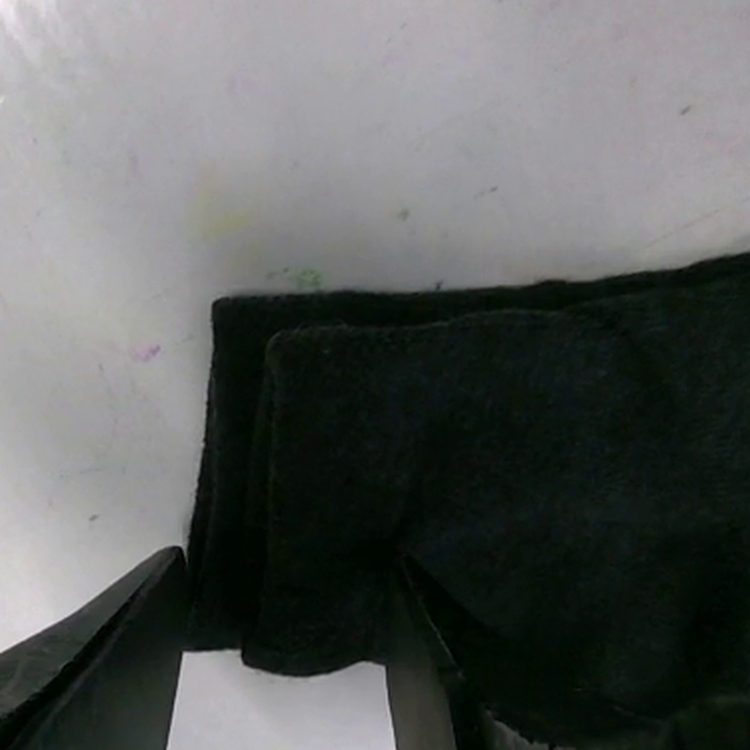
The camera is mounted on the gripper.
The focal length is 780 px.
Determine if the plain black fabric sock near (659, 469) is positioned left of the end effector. no
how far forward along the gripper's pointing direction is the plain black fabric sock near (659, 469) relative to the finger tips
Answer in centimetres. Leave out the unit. 1.1
